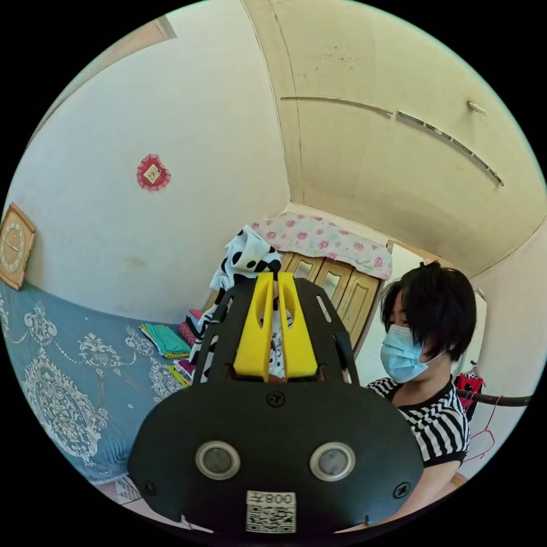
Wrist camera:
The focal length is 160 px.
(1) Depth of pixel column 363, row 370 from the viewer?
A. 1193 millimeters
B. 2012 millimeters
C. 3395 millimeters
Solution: A.
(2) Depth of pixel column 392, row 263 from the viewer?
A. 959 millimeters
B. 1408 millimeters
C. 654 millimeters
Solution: B.
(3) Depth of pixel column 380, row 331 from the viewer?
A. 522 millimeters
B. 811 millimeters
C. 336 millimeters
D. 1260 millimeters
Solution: D.
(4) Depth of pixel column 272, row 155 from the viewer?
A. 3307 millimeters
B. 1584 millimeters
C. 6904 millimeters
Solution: B.
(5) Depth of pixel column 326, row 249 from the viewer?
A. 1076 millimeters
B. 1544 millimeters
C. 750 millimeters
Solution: B.
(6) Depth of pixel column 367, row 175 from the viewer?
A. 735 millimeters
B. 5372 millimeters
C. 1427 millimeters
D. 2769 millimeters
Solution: C.
